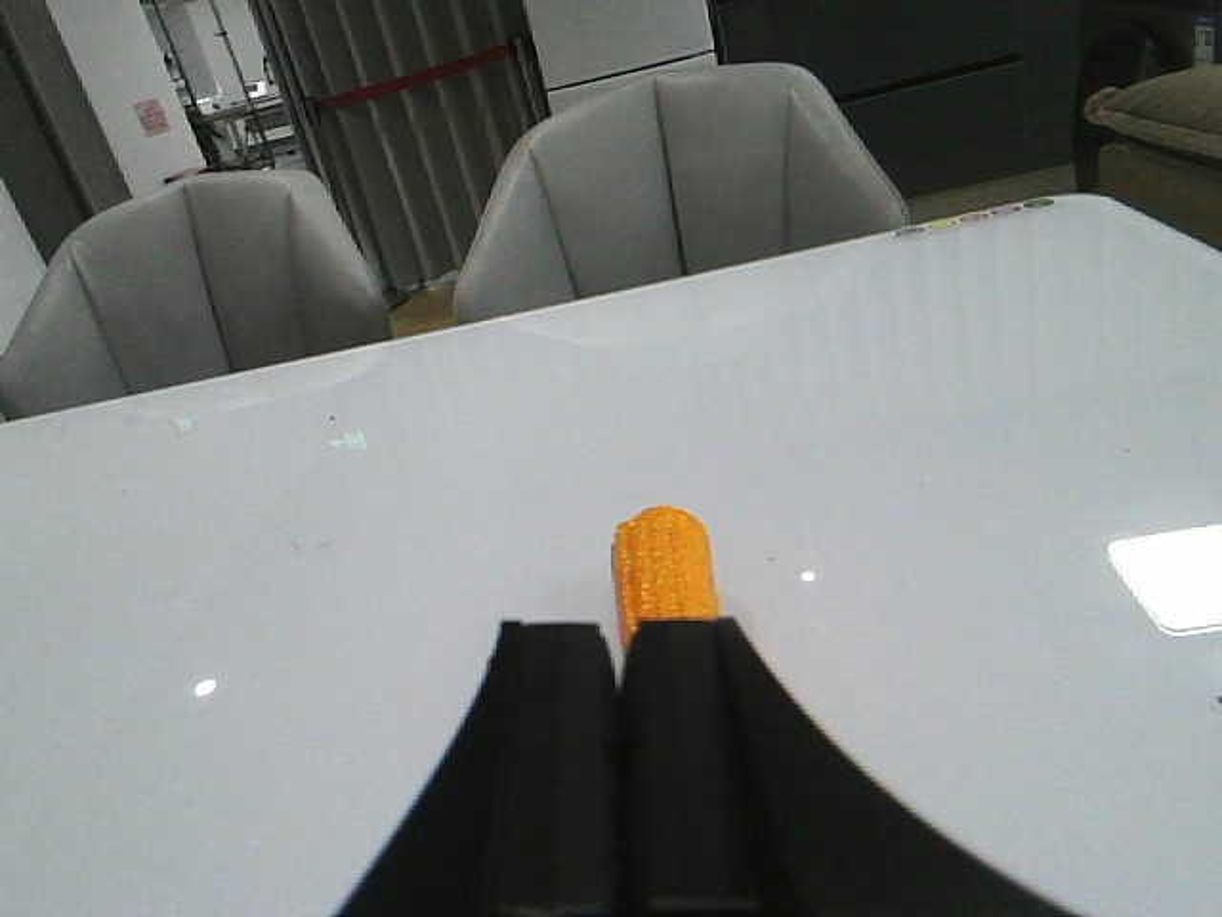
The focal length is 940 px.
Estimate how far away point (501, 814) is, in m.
0.086
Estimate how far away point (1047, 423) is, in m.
0.505
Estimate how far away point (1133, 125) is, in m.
1.459
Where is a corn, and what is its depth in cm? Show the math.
Location: (665, 568)
Endpoints: (615, 580), (713, 565)
Apparent size = √((713 − 615)² + (580 − 565)²) = 99 px
Physical size ≈ 4.2 cm
Depth = focal length × physical size ÷ apparent size = 940 × 4.2 ÷ 99 = 39.9 cm
